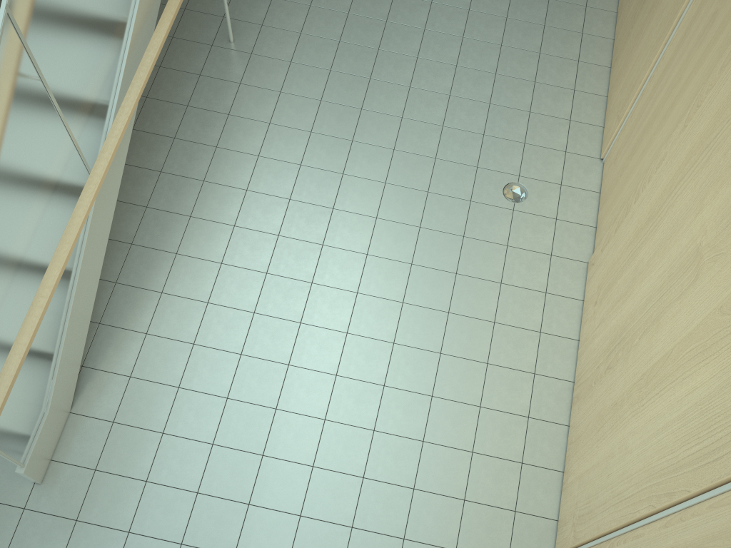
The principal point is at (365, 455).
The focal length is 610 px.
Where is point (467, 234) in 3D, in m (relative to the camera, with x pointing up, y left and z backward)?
(1.60, -0.74, -4.40)

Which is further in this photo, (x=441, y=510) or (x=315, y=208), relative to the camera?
(x=315, y=208)

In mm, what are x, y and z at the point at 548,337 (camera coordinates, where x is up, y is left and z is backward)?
(814, -1259, -4169)

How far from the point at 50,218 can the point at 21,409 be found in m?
1.04

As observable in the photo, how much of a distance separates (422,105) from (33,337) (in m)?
3.45

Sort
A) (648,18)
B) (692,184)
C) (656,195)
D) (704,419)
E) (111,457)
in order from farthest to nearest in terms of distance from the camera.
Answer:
1. (648,18)
2. (111,457)
3. (656,195)
4. (692,184)
5. (704,419)

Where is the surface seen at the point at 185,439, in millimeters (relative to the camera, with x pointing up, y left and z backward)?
(102, 1133, -3811)

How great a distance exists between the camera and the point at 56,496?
3.66 meters

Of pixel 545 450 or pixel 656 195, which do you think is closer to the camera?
pixel 656 195

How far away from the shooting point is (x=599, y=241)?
4313 millimetres

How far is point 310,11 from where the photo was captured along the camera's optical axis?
16.4ft

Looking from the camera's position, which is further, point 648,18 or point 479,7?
point 479,7

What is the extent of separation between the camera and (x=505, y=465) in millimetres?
3863

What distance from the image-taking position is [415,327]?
163 inches

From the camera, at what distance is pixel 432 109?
4.74 meters

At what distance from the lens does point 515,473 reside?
152 inches

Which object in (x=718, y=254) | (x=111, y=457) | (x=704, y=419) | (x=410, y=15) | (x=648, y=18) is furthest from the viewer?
(x=410, y=15)

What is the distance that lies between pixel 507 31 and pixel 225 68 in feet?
7.72

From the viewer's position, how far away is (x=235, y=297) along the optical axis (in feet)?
13.6

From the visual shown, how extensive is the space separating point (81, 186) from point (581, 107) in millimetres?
3813

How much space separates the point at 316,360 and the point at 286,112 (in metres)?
2.13

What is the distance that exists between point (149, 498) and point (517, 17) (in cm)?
493

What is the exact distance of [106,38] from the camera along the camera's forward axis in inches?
133
